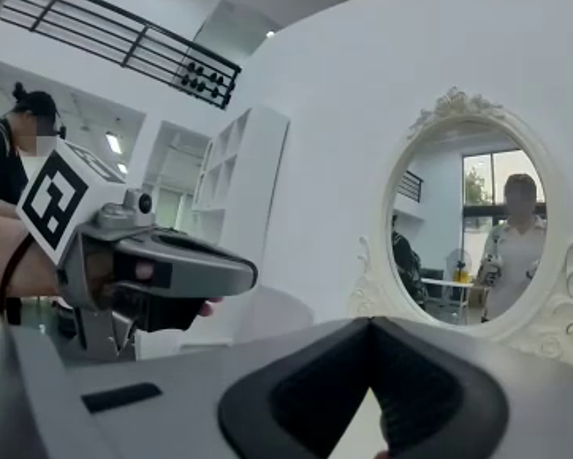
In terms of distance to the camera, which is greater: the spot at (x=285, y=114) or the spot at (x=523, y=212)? Between the spot at (x=285, y=114) and the spot at (x=523, y=212), the more distant from the lens is the spot at (x=285, y=114).
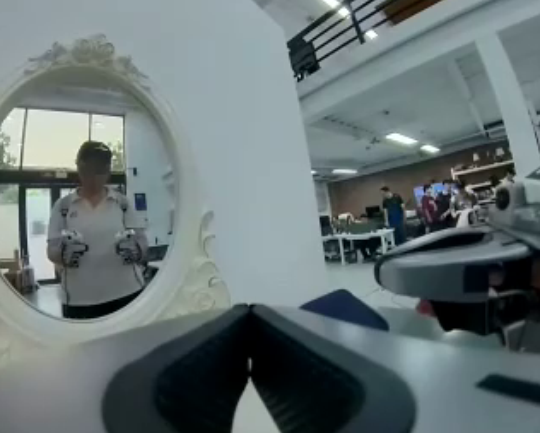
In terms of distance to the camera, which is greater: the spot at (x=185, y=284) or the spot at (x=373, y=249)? Between the spot at (x=185, y=284) and the spot at (x=373, y=249), the more distant from the lens is the spot at (x=373, y=249).
